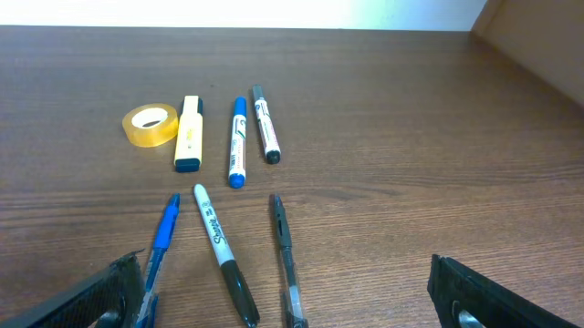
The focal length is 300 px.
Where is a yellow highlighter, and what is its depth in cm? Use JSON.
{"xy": [189, 138], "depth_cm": 31.0}
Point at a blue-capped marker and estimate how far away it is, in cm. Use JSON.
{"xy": [238, 131], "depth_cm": 32.6}
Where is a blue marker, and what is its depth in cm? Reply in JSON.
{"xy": [165, 232], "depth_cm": 24.0}
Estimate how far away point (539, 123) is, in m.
0.412
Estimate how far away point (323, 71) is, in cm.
46.7
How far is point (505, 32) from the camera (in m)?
0.576
